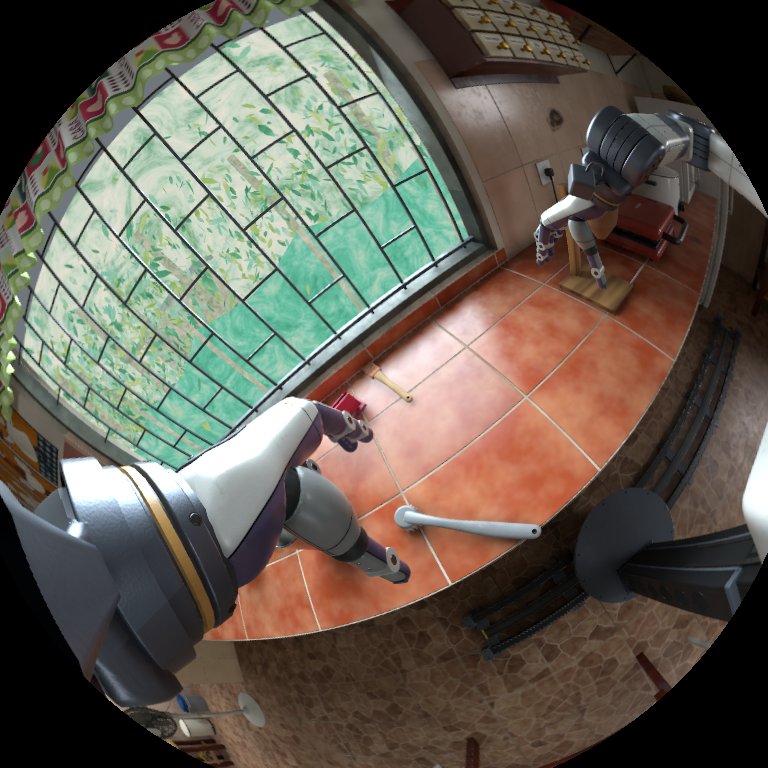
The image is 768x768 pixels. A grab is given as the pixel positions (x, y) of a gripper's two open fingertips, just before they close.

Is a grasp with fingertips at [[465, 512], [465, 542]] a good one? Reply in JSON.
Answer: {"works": true}

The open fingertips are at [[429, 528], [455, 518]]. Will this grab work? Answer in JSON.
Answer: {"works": false, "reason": "too_narrow"}

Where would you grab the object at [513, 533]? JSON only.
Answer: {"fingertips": [[465, 539], [468, 515]]}

